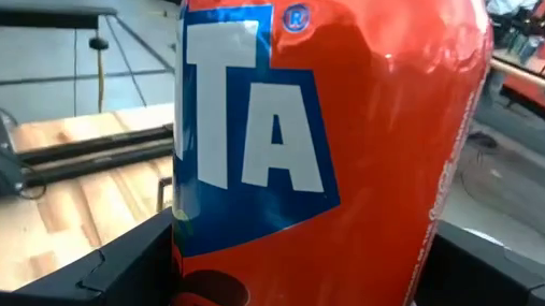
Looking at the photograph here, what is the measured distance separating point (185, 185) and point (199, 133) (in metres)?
0.013

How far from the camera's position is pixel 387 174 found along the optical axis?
0.061 m

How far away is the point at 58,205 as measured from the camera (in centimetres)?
50.4

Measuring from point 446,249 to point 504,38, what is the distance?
3029 millimetres

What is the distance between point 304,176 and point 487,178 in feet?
10.237

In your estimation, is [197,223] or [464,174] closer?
[197,223]

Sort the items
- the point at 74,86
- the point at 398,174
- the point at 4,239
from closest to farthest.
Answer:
the point at 398,174
the point at 4,239
the point at 74,86

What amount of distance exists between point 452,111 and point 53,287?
2.94 inches

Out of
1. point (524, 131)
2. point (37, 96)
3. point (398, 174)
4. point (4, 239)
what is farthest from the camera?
point (524, 131)

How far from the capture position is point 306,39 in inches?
2.16

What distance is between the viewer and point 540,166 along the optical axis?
286.2cm

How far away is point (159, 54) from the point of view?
3.066 m

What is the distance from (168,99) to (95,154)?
6.366 feet

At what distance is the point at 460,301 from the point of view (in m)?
0.076

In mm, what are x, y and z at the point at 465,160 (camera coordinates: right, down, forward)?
(1565, 62, 2859)

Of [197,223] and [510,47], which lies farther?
[510,47]

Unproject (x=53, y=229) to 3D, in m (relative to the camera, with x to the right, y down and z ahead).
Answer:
(-0.307, 0.107, 0.469)

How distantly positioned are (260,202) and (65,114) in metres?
2.342

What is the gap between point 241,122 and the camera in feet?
0.198

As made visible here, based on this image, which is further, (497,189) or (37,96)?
(497,189)

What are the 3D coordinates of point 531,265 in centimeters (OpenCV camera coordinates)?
(5.0, 2.2, 6.8)

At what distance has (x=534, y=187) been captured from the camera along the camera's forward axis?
2.778 m

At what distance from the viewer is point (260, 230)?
6.4 centimetres
